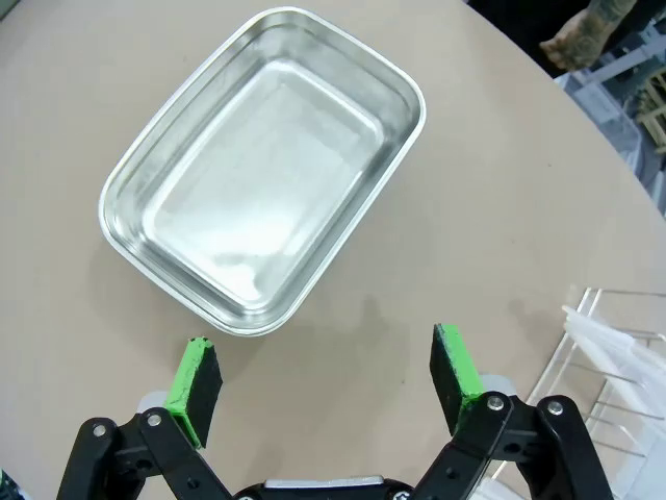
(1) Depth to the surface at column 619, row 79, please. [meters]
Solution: About 1.269 m.
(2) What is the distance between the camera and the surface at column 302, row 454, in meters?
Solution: Maybe 0.228 m.
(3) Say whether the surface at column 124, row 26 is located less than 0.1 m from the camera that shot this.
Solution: no
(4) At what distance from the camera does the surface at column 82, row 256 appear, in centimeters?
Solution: About 21.9 cm from the camera.
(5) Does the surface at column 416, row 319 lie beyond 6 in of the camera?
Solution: yes
